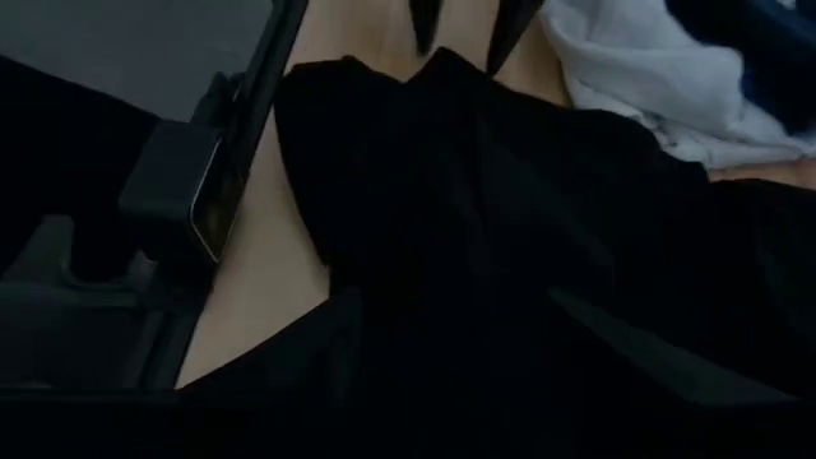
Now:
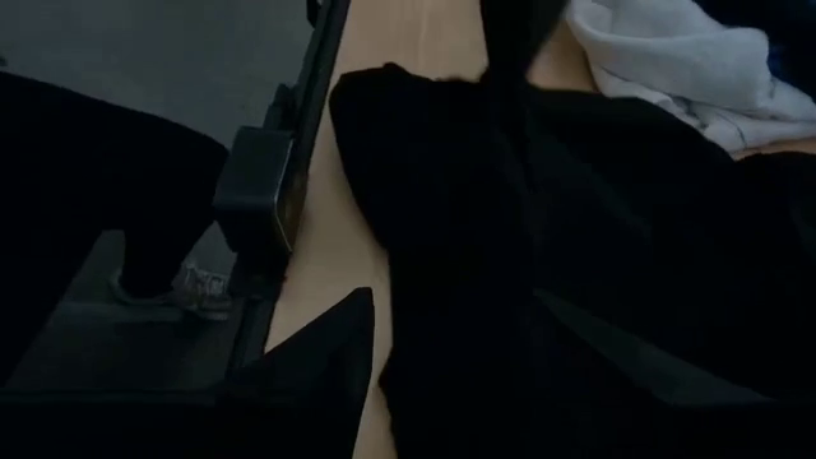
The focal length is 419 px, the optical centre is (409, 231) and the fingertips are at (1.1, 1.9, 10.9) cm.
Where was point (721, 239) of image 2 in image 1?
[680, 266]
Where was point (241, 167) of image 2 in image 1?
[155, 168]
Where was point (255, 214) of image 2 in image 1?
[168, 221]
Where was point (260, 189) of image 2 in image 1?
[175, 193]
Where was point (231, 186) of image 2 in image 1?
[141, 189]
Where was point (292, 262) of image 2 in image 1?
[220, 272]
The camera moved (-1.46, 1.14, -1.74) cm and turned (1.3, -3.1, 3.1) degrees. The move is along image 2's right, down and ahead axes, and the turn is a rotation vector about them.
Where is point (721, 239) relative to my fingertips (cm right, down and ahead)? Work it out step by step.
Match in image 1: (680, 266)
Lens distortion: small
With the camera's turn undone = (680, 266) rotated by (-1.3, 3.1, -3.1) degrees = (716, 261)
Parallax in y = 261 − 239 = 22 px
Pixels from centre = 261 − 231 = 30 px
Depth = (focal length × move down − pixels from centre × move ahead) / parallax = (419 × 1.14 − 30 × (-1.74)) / 22 = (477.66 − (-52.2)) / 22 = 529.86 / 22 = 24.1 cm
Right of the camera ≈ 18.2 cm
Down from the camera ≈ 0.5 cm
From the fingertips = (right, down, depth) − fingertips = (18.2, 0.5, 24.1) − (1.1, 1.9, 10.9) = (17.1, -1.4, 13.2) cm
Between the fingers? no
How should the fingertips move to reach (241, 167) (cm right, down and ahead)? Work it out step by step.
Match in image 1: (155, 168)
Lens distortion: small
With the camera's turn undone = (155, 168) rotated by (-1.3, 3.1, -3.1) degrees = (183, 192)
Parallax in x = 183 − 241 = -58 px
Pixels from centre = 183 − 409 = -226 px
Depth = (focal length × move right − pixels from centre × move ahead) / parallax = (419 × (-1.46) − (-226) × (-1.74)) / (-58) = (-611.74 − 393.24) / (-58) = -1004.98 / (-58) = 17.3 cm
Right of the camera = (x − centre x) × depth / focal length = (241 − 409) × 17.3 / 419 = -6.9 cm
Down from the camera = (y − centre y) × depth / focal length = (167 − 231) × 17.3 / 419 = -2.6 cm
From the fingertips = (right, down, depth) − fingertips = (-6.9, -2.6, 17.3) − (1.1, 1.9, 10.9) = (-8.0, -4.5, 6.4) cm
Between the fingers? no
